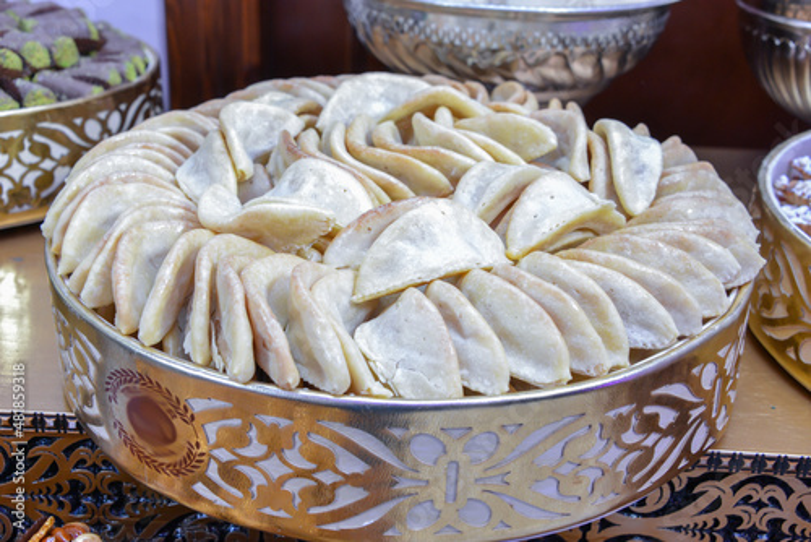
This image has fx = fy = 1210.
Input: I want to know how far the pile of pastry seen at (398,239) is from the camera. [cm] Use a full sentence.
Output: As far as I can tell, the pile of pastry seen at (398,239) is 69.1 centimeters from the camera.
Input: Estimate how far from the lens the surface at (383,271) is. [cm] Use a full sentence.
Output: The surface at (383,271) lies at roughly 68.3 centimeters from the camera.
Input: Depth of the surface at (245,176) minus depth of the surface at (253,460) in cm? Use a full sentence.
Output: Taking the surface at (253,460) as the reference, the surface at (245,176) is farther away by 12.6 centimeters.
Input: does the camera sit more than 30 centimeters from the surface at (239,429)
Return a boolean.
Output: true
